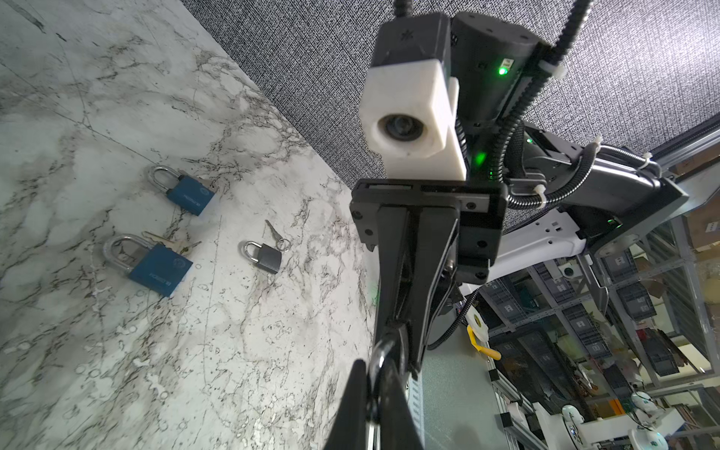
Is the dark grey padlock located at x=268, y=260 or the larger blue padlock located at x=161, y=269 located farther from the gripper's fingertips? the dark grey padlock
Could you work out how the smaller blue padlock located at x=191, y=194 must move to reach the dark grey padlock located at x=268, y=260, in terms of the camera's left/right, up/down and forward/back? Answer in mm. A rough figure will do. right 71 mm; down 74 mm; forward 43 mm
